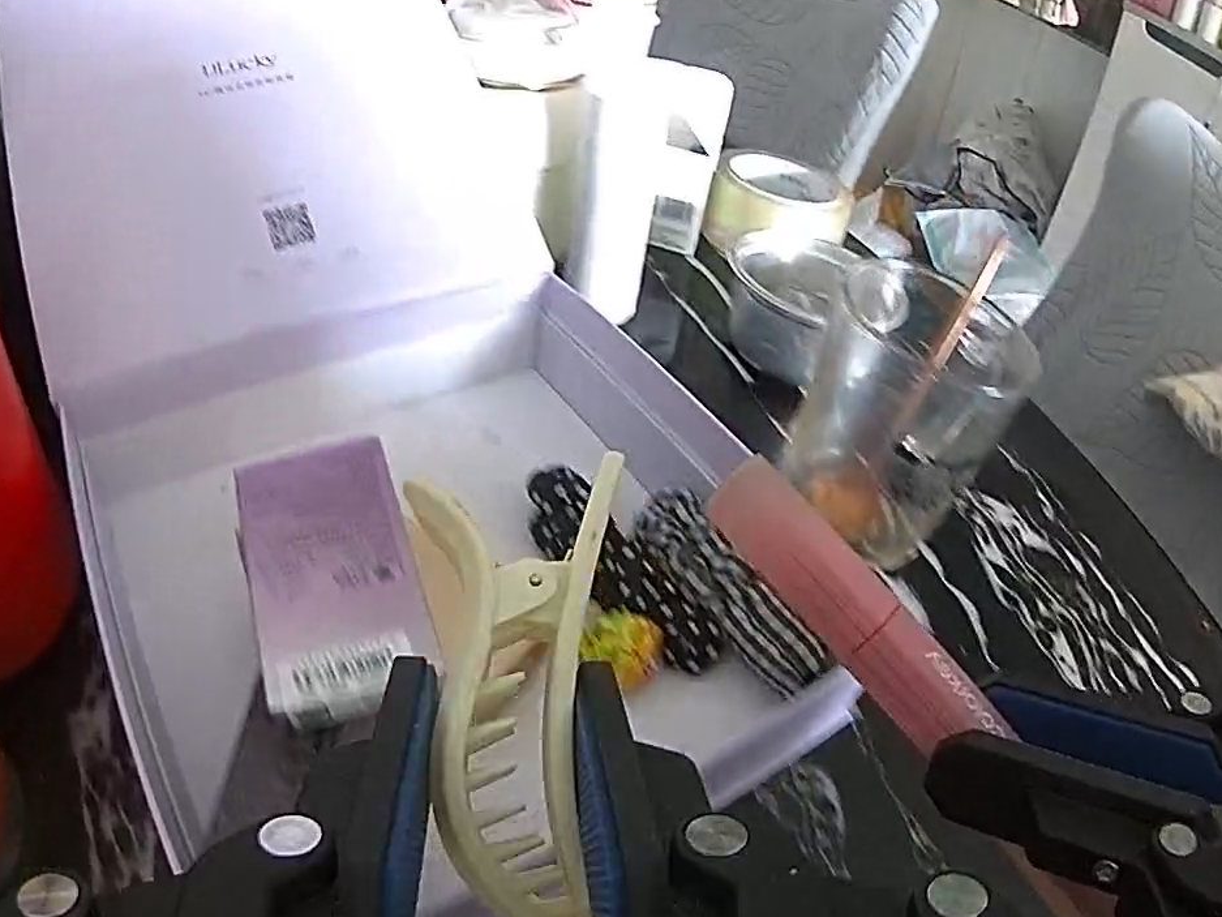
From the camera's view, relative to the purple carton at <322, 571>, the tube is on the right.
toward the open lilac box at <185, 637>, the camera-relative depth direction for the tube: farther
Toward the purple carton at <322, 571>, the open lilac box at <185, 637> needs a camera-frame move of 6.1 cm right, 3.0 cm up and 4.1 cm back.
